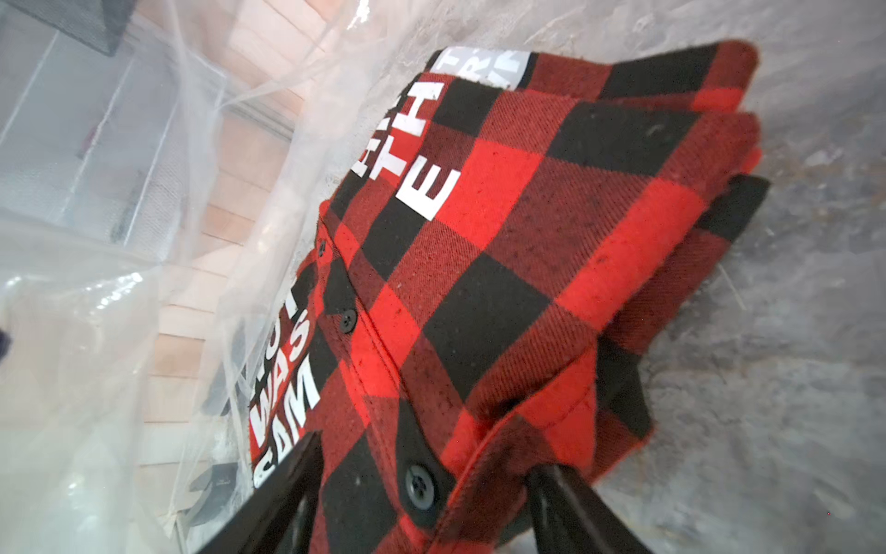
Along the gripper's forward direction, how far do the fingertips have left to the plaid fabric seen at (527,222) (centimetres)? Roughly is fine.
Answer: 4 centimetres.
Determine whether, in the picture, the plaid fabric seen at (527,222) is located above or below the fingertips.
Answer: Above.
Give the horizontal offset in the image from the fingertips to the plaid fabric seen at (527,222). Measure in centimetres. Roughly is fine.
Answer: 3 centimetres right.
